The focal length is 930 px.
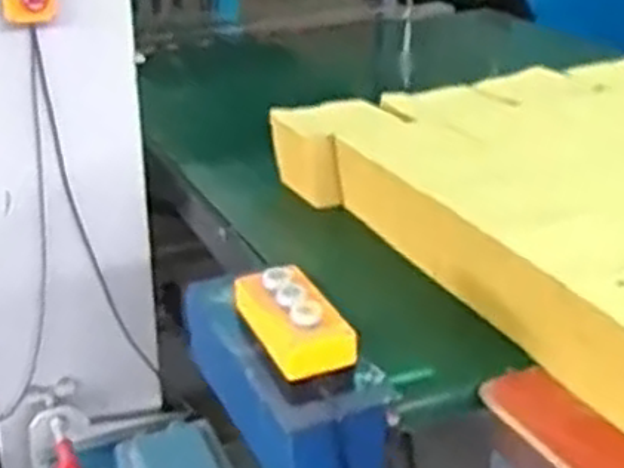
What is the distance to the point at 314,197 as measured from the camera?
51.47 inches

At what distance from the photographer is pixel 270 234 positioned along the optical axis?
51.12 inches

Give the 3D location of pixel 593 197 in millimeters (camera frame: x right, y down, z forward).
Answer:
(313, -43, 1101)

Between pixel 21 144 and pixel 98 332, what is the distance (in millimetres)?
358

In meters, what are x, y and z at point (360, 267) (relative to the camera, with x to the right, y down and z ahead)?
(0.061, 0.043, 1.245)

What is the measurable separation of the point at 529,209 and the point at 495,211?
0.040 metres

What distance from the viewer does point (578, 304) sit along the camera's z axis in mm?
920

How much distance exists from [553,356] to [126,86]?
29.24 inches

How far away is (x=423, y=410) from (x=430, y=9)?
1.746 metres

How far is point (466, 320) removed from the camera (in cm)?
117.0

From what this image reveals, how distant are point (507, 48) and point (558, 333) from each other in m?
1.731

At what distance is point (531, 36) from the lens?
2.597 meters

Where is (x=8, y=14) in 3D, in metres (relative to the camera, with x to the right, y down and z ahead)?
(-0.424, -0.307, 1.244)

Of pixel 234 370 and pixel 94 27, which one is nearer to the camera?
pixel 234 370

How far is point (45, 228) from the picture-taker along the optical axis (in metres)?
1.373

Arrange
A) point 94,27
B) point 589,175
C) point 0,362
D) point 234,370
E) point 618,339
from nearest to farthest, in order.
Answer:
point 618,339 < point 234,370 < point 589,175 < point 94,27 < point 0,362

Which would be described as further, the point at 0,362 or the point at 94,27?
the point at 0,362

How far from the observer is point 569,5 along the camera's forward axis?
9.092 ft

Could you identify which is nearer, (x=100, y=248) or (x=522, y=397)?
(x=522, y=397)

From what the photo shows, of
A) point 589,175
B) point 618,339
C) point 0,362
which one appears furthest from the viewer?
point 0,362

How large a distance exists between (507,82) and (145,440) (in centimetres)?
78.4

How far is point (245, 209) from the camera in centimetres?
132.5

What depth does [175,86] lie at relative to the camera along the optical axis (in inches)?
80.92
